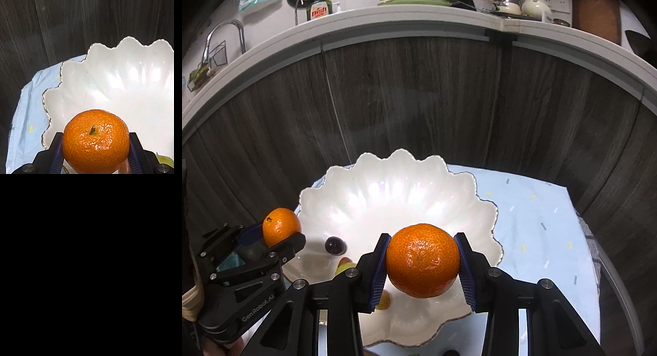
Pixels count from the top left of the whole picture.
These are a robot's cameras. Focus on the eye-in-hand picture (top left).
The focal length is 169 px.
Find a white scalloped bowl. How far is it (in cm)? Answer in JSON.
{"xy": [152, 88], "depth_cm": 28.0}
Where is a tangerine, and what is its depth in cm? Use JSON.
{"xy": [96, 143], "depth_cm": 9.2}
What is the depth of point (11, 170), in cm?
19.1
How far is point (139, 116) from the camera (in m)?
0.251
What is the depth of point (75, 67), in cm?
24.3
